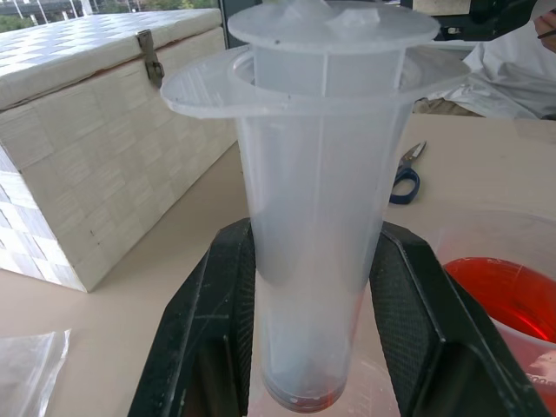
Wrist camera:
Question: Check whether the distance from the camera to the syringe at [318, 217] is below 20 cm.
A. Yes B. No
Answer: A

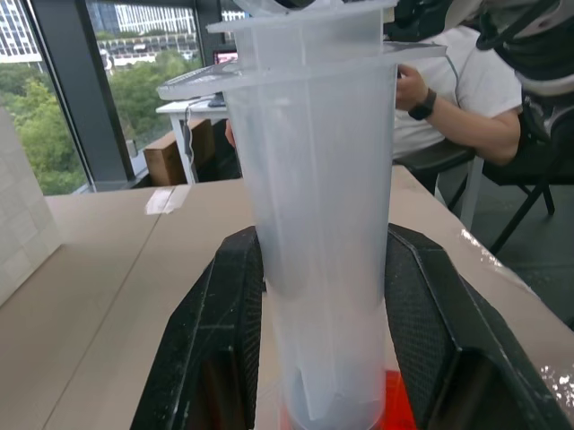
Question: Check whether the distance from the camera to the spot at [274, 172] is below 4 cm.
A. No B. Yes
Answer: A

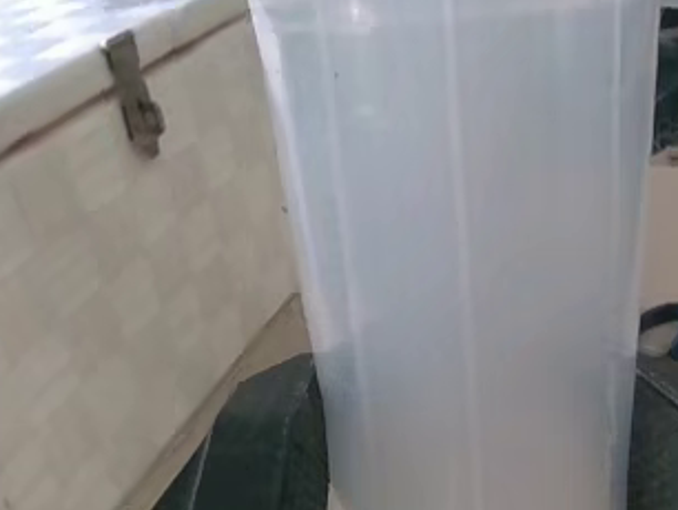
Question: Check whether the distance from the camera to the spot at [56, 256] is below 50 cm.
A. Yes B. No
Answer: A

